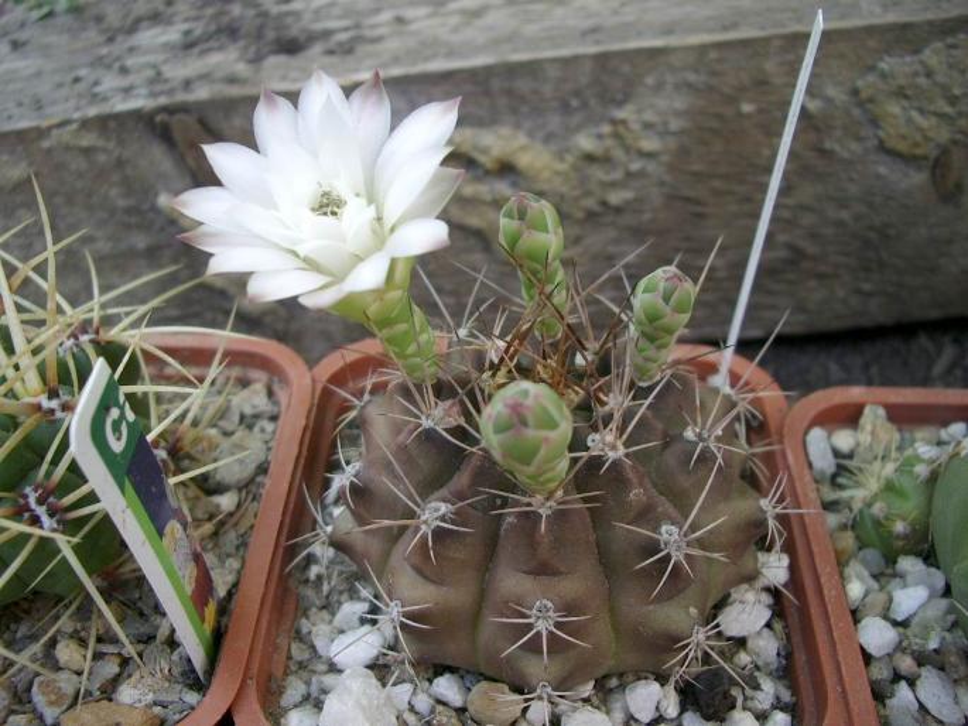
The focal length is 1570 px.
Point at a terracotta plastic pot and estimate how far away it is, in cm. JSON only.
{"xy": [820, 541], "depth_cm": 29.6}
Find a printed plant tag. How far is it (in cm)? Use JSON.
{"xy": [144, 512], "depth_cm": 24.6}
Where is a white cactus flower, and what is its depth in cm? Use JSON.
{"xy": [327, 192], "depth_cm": 24.1}
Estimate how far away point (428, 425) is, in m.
0.26
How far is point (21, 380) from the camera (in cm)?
27.1
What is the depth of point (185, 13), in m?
0.37
